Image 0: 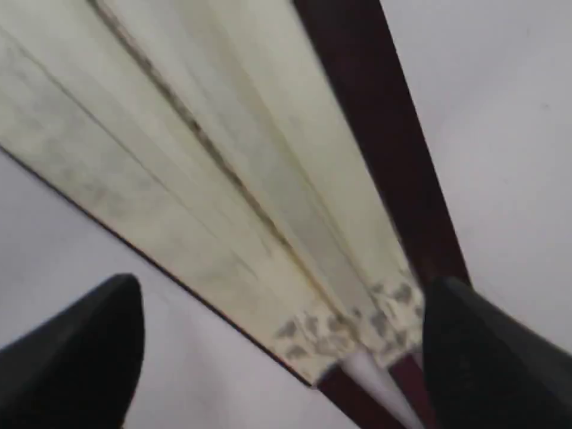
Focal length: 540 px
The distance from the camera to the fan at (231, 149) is 16.1 centimeters.
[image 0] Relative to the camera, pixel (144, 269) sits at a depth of 16.9 centimeters.
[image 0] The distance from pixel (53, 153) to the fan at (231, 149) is 5.2 centimeters.
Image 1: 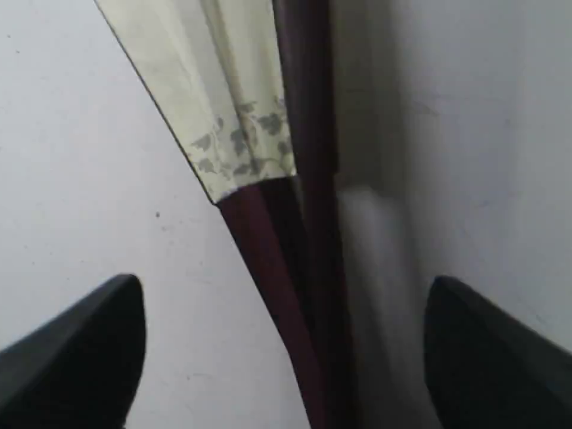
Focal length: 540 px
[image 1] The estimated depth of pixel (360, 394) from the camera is 18.0 centimeters.
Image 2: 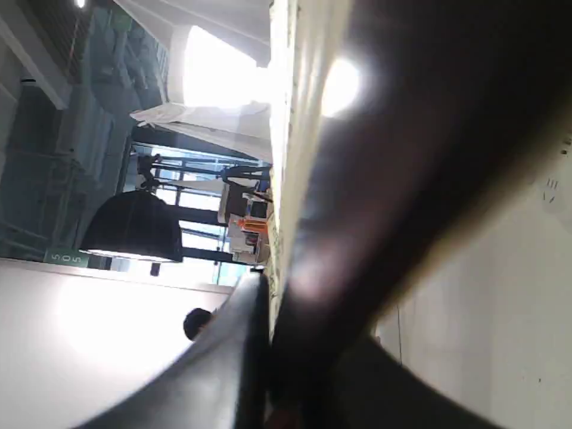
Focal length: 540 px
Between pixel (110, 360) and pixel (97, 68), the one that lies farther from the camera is pixel (97, 68).
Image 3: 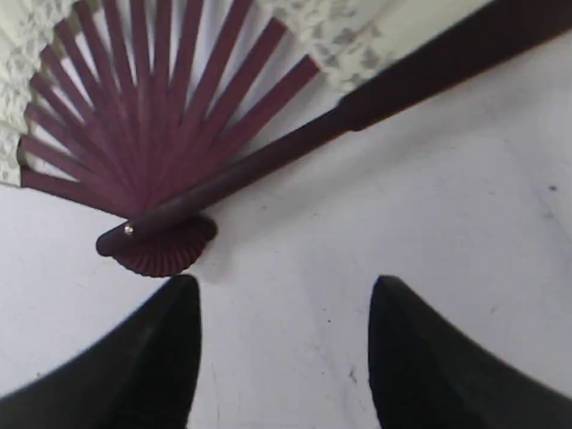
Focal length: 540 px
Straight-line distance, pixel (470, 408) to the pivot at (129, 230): 18.9 centimeters.
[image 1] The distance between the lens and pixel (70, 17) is 20.4 centimeters.
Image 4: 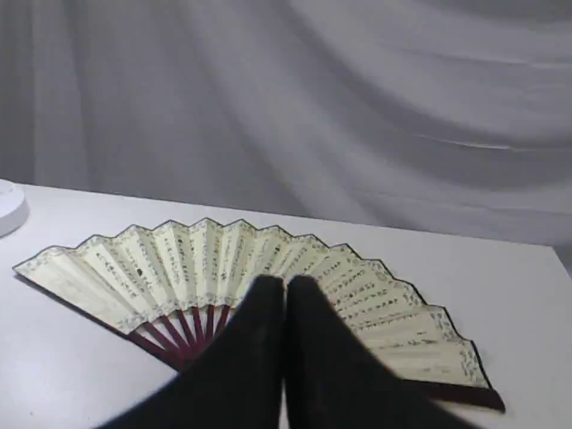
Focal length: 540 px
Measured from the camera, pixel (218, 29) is 147.7 centimeters away.
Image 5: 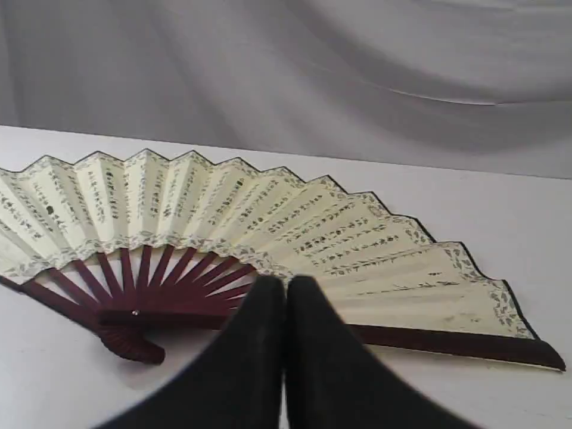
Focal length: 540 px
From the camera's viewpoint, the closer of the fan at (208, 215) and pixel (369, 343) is pixel (369, 343).
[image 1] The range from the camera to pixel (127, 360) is 10.8 centimeters.
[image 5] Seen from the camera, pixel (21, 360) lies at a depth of 36.2 centimeters.
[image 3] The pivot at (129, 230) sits 23.2 centimeters from the camera.
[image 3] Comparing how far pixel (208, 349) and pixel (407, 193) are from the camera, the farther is pixel (208, 349).
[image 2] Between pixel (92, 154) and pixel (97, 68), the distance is 96.2 centimeters.
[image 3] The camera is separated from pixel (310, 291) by 22.1 centimeters.
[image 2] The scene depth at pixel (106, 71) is 548.3 centimeters.
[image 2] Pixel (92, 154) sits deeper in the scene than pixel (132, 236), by 134.0 centimeters.
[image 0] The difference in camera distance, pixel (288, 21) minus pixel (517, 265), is -2.4 centimeters.
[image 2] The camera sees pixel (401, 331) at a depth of 93.1 centimeters.
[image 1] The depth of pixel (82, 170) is 22.2 centimeters.
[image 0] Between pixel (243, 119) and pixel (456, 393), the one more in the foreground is pixel (456, 393).
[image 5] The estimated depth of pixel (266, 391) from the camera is 7.1 centimeters.
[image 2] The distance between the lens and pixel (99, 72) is 547.7 centimeters.
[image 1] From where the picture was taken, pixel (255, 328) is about 19.7 centimeters away.
